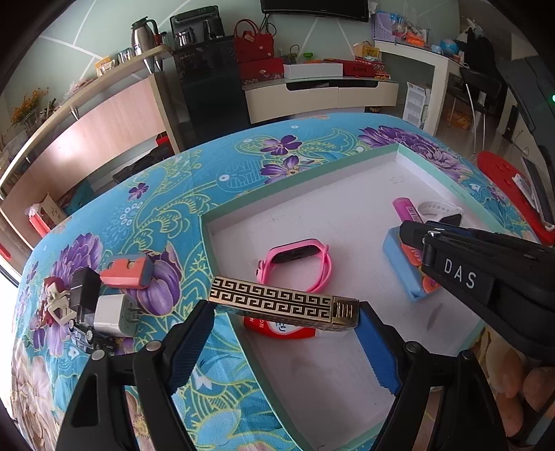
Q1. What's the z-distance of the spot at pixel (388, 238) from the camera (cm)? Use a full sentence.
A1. The estimated depth of the spot at pixel (388, 238) from the camera is 17cm.

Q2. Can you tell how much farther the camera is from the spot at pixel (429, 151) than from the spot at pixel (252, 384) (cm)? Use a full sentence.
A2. Seen from the camera, the spot at pixel (429, 151) lies further off than the spot at pixel (252, 384) by about 16cm.

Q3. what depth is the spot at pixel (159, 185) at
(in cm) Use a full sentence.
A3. The camera depth at the spot at pixel (159, 185) is 29cm.

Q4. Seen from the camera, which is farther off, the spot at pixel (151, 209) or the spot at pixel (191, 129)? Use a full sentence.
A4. Measured from the camera, the farther of the spot at pixel (151, 209) and the spot at pixel (191, 129) is the spot at pixel (191, 129).

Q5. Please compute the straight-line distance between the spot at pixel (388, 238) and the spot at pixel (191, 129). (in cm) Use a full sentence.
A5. The estimated distance from the spot at pixel (191, 129) to the spot at pixel (388, 238) is 138cm.

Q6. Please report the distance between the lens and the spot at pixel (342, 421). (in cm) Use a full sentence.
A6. The spot at pixel (342, 421) sits 11cm from the camera.

